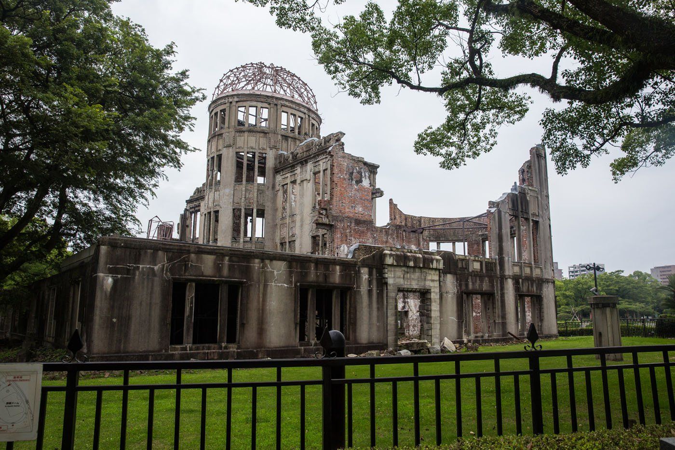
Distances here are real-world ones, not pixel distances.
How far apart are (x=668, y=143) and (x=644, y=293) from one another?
206 ft

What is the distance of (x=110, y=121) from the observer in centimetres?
1622

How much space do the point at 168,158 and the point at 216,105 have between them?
1752 centimetres

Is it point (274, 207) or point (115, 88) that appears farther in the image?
point (274, 207)

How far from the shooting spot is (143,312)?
522 inches

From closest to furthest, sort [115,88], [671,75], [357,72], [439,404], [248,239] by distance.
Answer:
[439,404], [671,75], [357,72], [115,88], [248,239]

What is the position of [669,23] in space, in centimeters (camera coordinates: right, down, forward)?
(568, -345, 791)

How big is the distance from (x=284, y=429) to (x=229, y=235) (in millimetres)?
29152

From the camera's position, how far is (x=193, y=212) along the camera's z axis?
43156 mm

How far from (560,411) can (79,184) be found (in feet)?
57.5

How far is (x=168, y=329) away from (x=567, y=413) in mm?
10595

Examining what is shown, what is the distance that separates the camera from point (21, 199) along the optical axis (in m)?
19.6

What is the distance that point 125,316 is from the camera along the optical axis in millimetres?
12969

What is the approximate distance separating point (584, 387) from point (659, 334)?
19.5 meters

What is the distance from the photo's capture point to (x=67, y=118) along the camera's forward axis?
15.2 metres

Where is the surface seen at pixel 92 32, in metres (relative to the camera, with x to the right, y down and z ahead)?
(-9.13, -7.18, 17.20)

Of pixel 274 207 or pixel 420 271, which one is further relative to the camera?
pixel 274 207

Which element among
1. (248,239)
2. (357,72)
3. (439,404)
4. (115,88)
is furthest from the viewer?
(248,239)

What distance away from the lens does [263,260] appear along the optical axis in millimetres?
15406

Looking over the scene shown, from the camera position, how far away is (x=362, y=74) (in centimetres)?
1394

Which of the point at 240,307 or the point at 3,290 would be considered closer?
the point at 240,307

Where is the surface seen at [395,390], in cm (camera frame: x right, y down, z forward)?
(54, 153, 427)

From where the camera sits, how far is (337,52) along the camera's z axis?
44.5 feet
